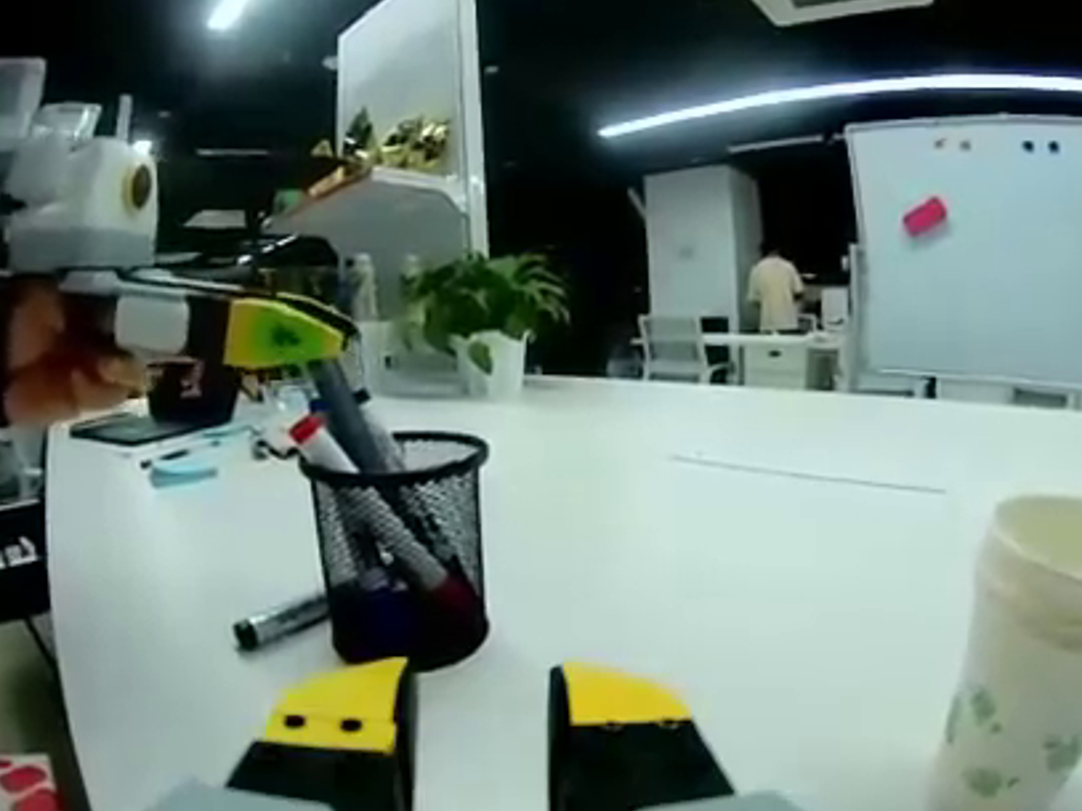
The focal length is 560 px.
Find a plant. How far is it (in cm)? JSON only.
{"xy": [471, 296], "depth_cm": 108.6}
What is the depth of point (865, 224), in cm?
103.8
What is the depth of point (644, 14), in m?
2.644
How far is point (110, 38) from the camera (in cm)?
234.1
